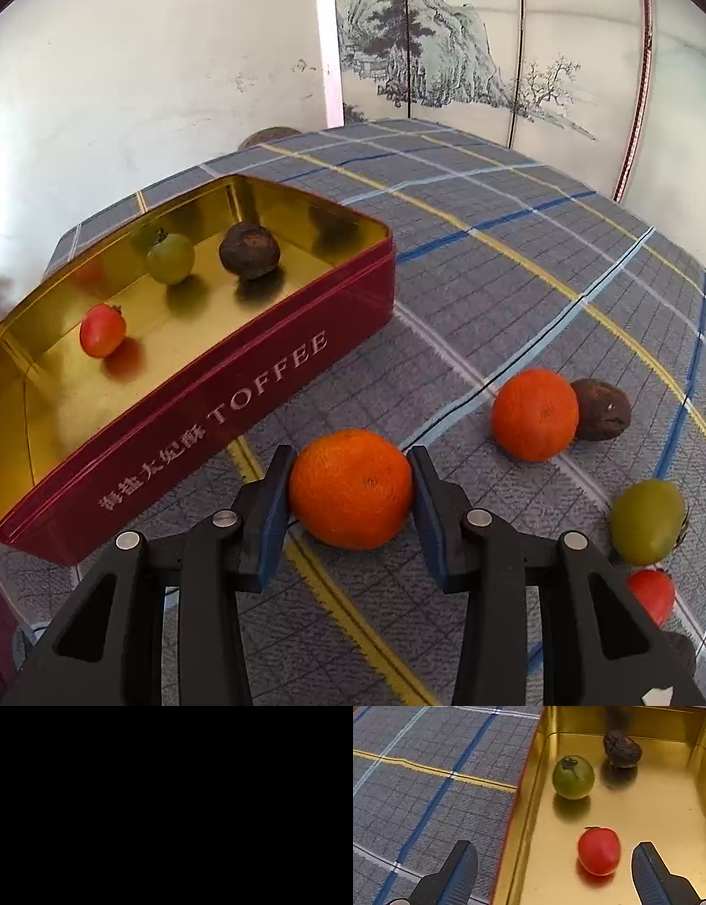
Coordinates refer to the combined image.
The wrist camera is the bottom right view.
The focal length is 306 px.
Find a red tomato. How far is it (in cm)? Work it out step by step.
Pixel: (599, 850)
Edge pixels: (577, 851), (619, 851)
Size in pixels = 619 − 577 = 42 px
Physical size ≈ 2.9 cm
Depth = focal length × physical size ÷ size in pixels = 306 × 2.9 ÷ 42 = 21.1 cm
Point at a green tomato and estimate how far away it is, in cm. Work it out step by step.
Pixel: (573, 776)
Edge pixels: (573, 755), (573, 800)
Size in pixels = 800 − 755 = 45 px
Physical size ≈ 3.6 cm
Depth = focal length × physical size ÷ size in pixels = 306 × 3.6 ÷ 45 = 24.5 cm
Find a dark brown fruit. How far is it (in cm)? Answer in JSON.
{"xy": [622, 747], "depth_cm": 26.6}
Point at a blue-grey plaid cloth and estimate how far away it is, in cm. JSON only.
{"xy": [462, 747], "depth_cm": 31.7}
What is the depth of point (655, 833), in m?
0.23
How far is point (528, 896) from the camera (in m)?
0.20
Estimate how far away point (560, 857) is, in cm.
22.4
